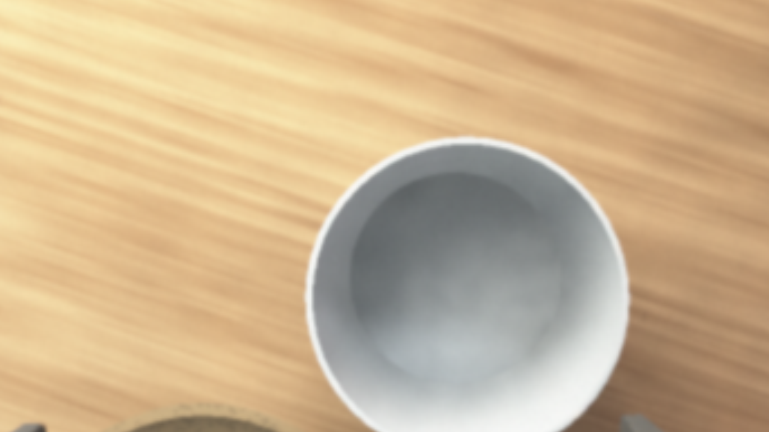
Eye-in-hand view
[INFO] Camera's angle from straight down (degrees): 2°
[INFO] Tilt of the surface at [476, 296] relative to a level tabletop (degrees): 0°
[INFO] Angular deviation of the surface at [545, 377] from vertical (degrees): 5°
